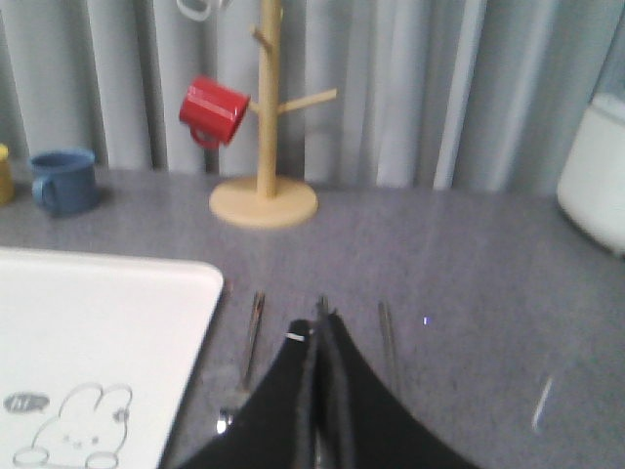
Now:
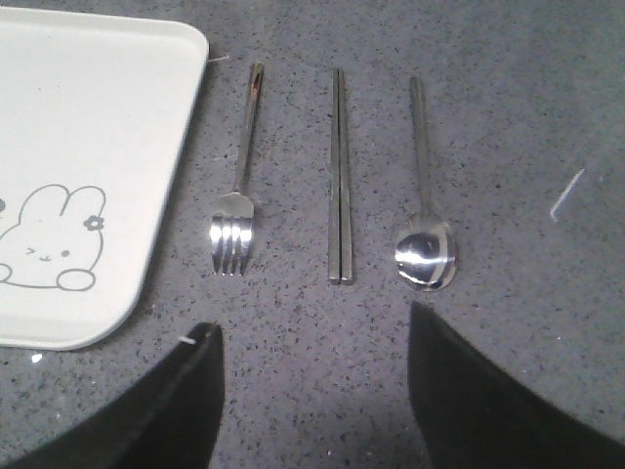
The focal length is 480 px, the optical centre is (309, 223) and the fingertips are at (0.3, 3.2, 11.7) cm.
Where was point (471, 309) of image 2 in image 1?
out of view
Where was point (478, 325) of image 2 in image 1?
out of view
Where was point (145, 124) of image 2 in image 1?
[169, 337]
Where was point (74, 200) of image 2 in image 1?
[106, 397]
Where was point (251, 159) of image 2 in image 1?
[252, 364]
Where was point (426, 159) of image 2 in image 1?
[394, 363]
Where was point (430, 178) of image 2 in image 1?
[398, 378]
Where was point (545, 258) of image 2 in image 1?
[498, 443]
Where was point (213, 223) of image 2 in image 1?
[219, 415]
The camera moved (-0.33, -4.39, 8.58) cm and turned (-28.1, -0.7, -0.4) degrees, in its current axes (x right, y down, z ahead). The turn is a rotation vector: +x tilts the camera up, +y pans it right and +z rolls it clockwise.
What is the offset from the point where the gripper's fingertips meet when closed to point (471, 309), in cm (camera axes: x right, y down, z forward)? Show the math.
Same point in image 1: out of view, so can't triangulate
Depth by eye ≈ 27.1 cm
Right of the camera = (x - centre x) · depth / focal length = (471 - 309) · 27.1 / 480 = 9.1 cm
Down from the camera = (y - centre y) · depth / focal length = (309 - 223) · 27.1 / 480 = 4.9 cm
From the fingertips = (right, down, depth) - fingertips = (9.1, 4.9, 27.1) - (0.3, 3.2, 11.7) = (8.8, 1.7, 15.4) cm
Is that point where the fingertips would close? no
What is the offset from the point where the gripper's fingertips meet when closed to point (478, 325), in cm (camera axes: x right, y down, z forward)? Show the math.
Same point in image 1: out of view, so can't triangulate
Depth by eye ≈ 26.5 cm
Right of the camera = (x - centre x) · depth / focal length = (478 - 309) · 26.5 / 480 = 9.3 cm
Down from the camera = (y - centre y) · depth / focal length = (325 - 223) · 26.5 / 480 = 5.6 cm
From the fingertips = (right, down, depth) - fingertips = (9.3, 5.6, 26.5) - (0.3, 3.2, 11.7) = (9.0, 2.4, 14.8) cm
Is that point where the fingertips would close? no
